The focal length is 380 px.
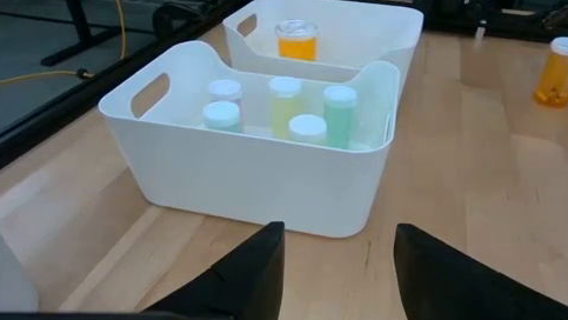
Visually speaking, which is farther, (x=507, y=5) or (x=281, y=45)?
(x=507, y=5)

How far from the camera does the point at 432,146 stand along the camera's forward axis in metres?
0.355

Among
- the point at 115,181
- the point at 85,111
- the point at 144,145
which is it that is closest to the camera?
the point at 144,145

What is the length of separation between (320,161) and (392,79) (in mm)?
119

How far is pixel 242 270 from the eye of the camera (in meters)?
0.075

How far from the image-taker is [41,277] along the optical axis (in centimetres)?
24.4

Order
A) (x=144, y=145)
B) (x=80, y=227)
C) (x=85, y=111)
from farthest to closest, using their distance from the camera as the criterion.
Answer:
(x=85, y=111), (x=80, y=227), (x=144, y=145)

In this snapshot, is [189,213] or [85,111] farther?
[85,111]

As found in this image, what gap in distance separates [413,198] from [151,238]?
0.200 metres

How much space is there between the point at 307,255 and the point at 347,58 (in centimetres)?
31.2

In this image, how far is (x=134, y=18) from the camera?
3007 millimetres

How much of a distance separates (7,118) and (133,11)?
160.6 centimetres

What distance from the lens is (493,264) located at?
0.801 feet

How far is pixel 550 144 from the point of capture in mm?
357

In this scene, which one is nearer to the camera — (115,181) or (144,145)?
(144,145)

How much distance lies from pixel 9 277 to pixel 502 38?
2.232 feet

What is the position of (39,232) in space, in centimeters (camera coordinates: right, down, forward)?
(-17.1, 5.1, 27.4)

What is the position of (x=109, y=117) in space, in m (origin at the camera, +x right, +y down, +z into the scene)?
(-0.109, -0.027, 0.246)

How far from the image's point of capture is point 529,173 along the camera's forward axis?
32.2 cm

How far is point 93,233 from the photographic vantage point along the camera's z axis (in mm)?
273

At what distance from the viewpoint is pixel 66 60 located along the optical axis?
7.934ft

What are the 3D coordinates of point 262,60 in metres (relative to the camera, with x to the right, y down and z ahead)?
(-0.020, -0.098, 0.382)

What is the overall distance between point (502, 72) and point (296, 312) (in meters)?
0.442
